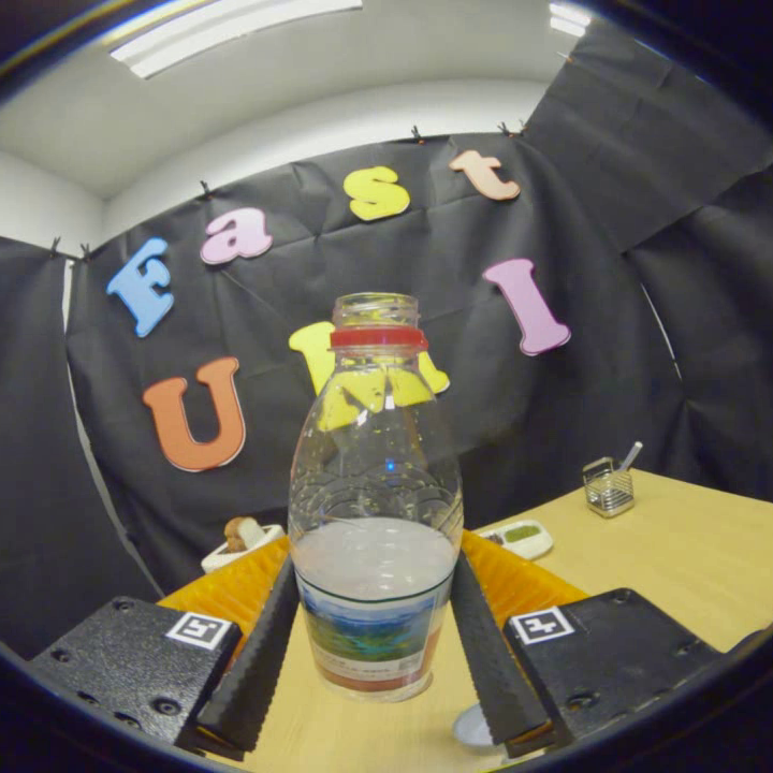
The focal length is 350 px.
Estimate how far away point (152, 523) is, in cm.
82.9
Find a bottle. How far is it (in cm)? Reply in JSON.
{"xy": [376, 506], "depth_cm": 9.4}
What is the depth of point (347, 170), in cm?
95.0
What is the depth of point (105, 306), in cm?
92.2
